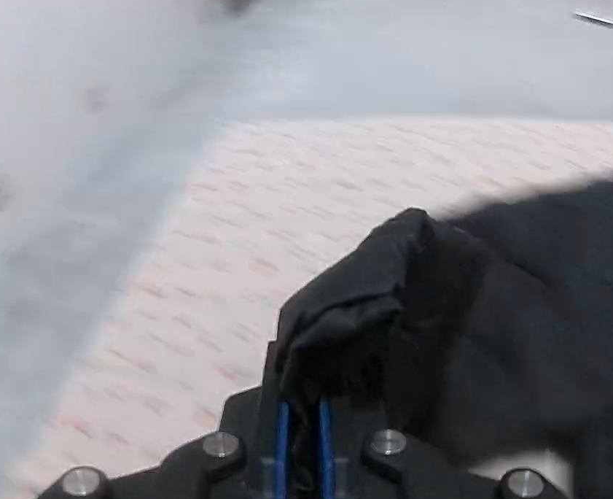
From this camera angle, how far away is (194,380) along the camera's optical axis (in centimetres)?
32.4

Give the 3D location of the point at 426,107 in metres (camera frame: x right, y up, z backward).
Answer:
(0.159, 0.188, -0.566)

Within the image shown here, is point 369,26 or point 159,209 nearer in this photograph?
point 159,209

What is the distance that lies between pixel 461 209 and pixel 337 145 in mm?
183

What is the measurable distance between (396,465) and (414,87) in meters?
0.62

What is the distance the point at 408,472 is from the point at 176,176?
1.707ft

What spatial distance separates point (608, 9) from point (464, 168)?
95.2 cm

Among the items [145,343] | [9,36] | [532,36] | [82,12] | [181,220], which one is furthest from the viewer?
[82,12]

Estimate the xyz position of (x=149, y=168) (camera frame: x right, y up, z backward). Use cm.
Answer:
(-21.0, 10.7, -57.2)

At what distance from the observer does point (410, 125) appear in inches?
21.09

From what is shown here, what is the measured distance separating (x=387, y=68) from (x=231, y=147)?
298mm

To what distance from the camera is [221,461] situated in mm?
74

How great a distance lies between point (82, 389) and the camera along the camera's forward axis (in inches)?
12.97

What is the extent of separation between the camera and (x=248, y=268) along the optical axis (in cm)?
40.0

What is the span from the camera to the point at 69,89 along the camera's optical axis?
3.842 feet

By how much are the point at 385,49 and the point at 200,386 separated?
0.67 m

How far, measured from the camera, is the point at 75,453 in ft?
0.94

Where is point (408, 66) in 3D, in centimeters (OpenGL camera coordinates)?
(16.5, 29.3, -67.4)

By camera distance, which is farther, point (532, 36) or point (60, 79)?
point (60, 79)

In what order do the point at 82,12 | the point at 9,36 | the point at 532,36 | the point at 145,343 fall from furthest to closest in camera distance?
1. the point at 82,12
2. the point at 9,36
3. the point at 532,36
4. the point at 145,343

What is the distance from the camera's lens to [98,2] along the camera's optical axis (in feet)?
4.02

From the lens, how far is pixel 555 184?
410 mm

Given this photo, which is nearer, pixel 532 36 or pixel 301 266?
pixel 301 266
